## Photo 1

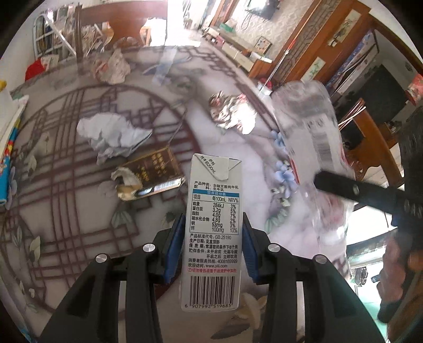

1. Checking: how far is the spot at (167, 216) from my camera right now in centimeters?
19.1
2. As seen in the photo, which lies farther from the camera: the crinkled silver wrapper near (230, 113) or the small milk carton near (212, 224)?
crinkled silver wrapper
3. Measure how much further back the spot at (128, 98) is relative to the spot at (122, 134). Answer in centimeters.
8.7
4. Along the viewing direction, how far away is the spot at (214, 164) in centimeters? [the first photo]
11.5
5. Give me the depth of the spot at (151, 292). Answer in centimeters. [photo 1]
5.1
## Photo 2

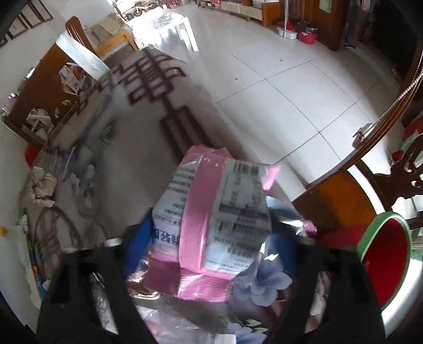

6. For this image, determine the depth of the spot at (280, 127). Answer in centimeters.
95.8
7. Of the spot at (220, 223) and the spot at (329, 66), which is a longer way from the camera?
spot at (329, 66)
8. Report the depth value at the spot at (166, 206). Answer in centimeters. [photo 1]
19.6
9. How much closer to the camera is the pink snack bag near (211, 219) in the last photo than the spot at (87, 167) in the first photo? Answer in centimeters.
9.9
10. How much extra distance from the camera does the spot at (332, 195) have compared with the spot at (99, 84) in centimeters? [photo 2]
7.6
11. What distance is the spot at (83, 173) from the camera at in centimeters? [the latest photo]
21.0
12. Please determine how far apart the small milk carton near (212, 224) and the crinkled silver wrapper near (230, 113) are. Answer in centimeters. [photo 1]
20.9
